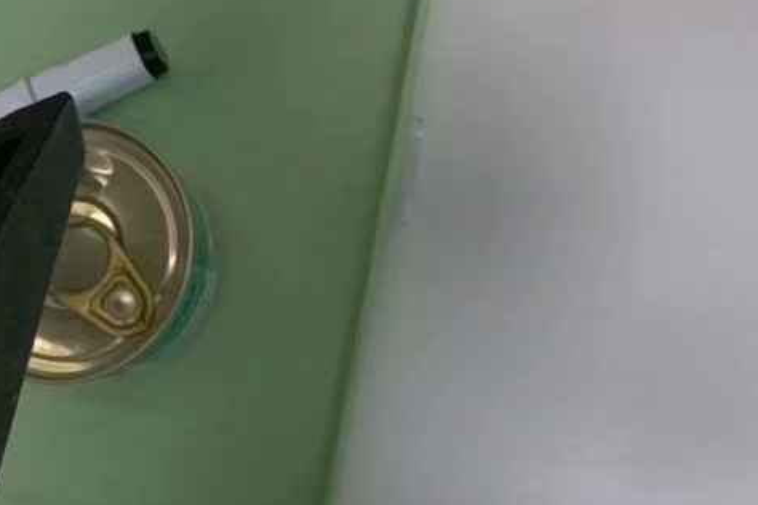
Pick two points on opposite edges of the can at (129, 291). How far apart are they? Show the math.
True size ≈ 5.4 cm
Edges: (111, 372), (160, 159)
Apparent size = √((160 − 111)² + (372 − 159)²) = 219 px
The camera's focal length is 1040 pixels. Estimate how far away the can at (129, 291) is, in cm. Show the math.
Distance = focal length × true size ÷ apparent size = 1040 × 5.4 ÷ 219 = 25.6 cm
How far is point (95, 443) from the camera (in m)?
0.28
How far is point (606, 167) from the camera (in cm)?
28.9
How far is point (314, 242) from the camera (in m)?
0.29
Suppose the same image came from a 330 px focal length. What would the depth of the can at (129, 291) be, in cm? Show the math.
Distance = focal length × true size ÷ apparent size = 330 × 5.4 ÷ 219 = 8.1 cm
